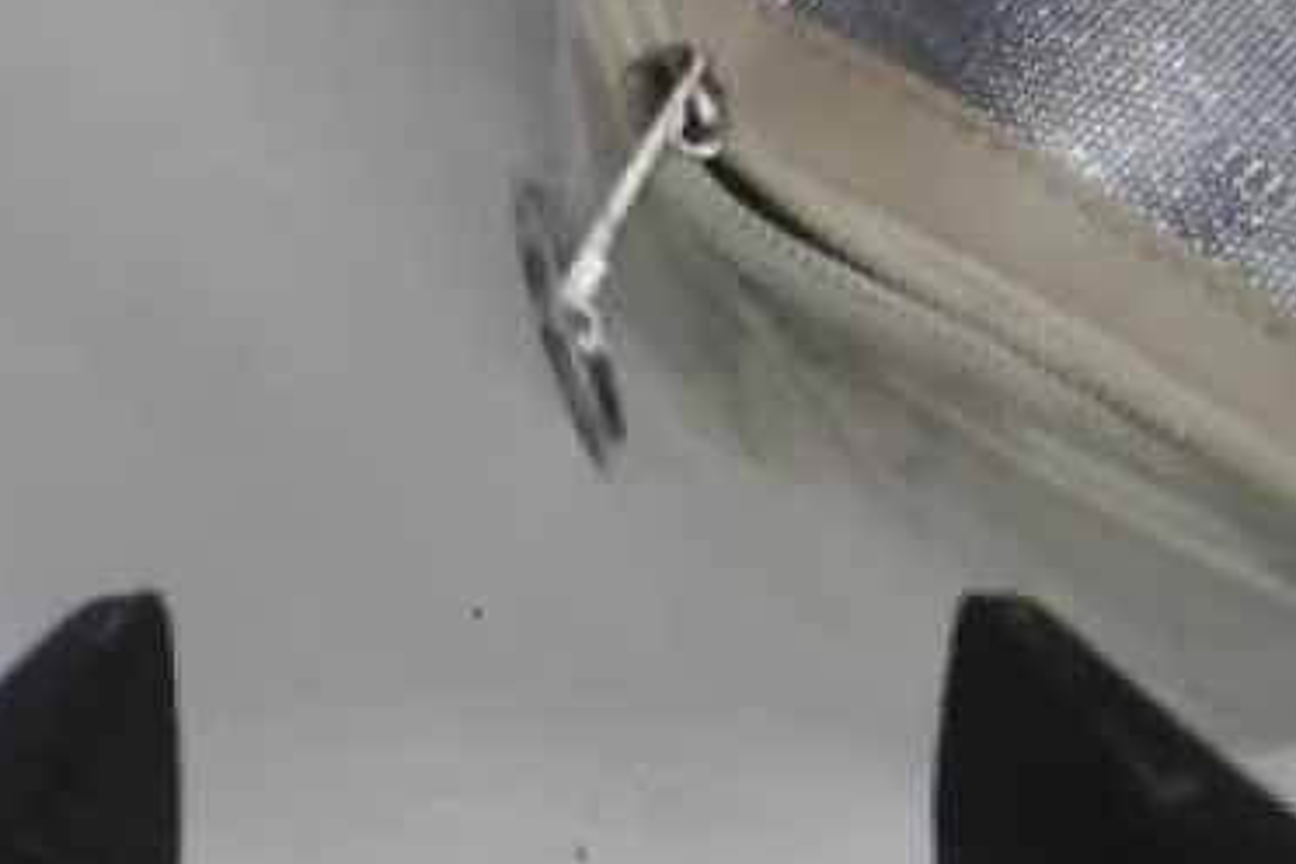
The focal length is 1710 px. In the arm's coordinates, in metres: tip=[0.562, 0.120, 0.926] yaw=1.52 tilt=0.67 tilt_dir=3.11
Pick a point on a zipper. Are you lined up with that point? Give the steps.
Zipper: at (1036, 384)
Where the gripper would land, going straight down: (548, 777)
Gap right in the picture ≈ 0.043 m
Gap up in the picture ≈ 0.034 m
Picture right, in the arm's axes = (cos(yaw), sin(yaw)) = (cos(1.52), sin(1.52)) = (0.051, 0.999)
Picture up, in the arm's axes = (-sin(yaw), cos(yaw)) = (-0.999, 0.051)
Move = gap right · picture right + gap up · picture up = 0.043 · (0.051, 0.999) + 0.034 · (-0.999, 0.051) = (-0.032, 0.045) m
New position = tip + move = (0.562, 0.120) + (-0.032, 0.045) = (0.530, 0.165) m
Distance to move = √((-0.032)² + 0.045²) = 0.055 m
Lined up (within 0.02 m)? 0.055 ≥ 0.02, so no
